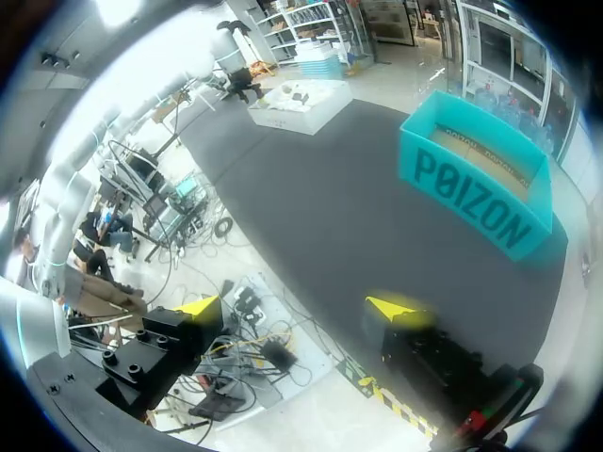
Determine whether the spot at (224, 105) or the spot at (262, 177) is closer to the camera.
1: the spot at (262, 177) 2: the spot at (224, 105)
1: the spot at (262, 177)
How much distance separates the camera from the spot at (144, 262)?
1: 205.3cm 2: 439.3cm
1: 205.3cm
Any idea how far the spot at (371, 66) is from the spot at (326, 169)?
1: 97.6cm 2: 51.2cm 3: 354.8cm 4: 186.1cm
3: 354.8cm
Estimate, in the real 3D scene, the distance from the spot at (229, 70) to the spot at (348, 311).
1: 43.8cm 2: 85.3cm
2: 85.3cm
Looking at this photo, what's the depth of the spot at (348, 311)?
1: 36.9cm 2: 18.2cm 3: 25.9cm
1: 36.9cm
Is the spot at (371, 66) less than 100cm away from where the picture was taken?
1: No 2: Yes
1: No
